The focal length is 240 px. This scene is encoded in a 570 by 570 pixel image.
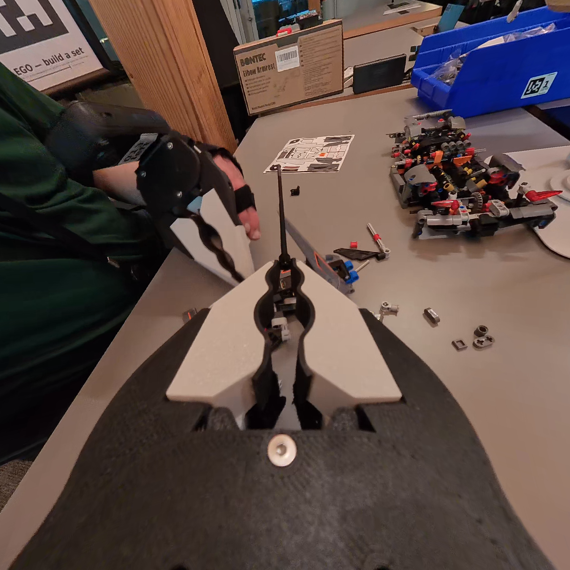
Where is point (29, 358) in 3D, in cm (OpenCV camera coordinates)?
(-24.1, 6.9, 22.5)

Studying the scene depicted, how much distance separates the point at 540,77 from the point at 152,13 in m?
0.78

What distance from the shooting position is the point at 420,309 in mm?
227

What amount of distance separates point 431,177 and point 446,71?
387 millimetres

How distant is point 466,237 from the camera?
273 millimetres

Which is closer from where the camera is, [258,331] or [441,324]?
[258,331]

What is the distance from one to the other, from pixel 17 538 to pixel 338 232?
0.40 meters

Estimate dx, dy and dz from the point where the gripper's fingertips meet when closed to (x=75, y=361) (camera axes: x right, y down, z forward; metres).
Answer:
(-0.231, 0.099, 0.111)

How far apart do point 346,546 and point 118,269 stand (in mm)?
346

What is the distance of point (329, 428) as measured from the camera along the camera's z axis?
0.186 ft

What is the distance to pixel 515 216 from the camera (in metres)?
0.23

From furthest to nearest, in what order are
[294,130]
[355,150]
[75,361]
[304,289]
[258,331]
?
1. [294,130]
2. [355,150]
3. [75,361]
4. [304,289]
5. [258,331]

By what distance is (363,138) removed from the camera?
49.1 centimetres

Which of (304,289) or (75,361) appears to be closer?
(304,289)

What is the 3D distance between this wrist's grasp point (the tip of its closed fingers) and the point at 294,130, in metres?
0.58

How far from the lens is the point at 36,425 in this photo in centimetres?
27.9

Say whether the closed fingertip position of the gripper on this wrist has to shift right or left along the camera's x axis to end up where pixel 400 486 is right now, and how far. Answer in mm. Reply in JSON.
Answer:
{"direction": "right", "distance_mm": 21}

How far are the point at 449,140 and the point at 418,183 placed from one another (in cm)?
11.8

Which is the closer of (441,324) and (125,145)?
(125,145)

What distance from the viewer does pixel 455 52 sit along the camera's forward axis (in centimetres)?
46.6

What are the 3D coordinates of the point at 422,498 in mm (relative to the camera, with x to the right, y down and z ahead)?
(25, 39, 43)

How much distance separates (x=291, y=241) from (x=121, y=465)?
29.6 cm

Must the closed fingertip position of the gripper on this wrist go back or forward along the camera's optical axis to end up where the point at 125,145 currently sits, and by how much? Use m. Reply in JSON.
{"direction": "forward", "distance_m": 0.027}

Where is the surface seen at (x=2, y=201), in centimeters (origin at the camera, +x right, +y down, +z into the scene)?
(-26.0, -7.7, 22.0)

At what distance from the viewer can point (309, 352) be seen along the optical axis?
7.6 centimetres

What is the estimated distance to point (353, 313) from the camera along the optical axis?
0.09 m

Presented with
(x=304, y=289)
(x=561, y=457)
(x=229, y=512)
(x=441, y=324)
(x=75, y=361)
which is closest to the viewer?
(x=229, y=512)
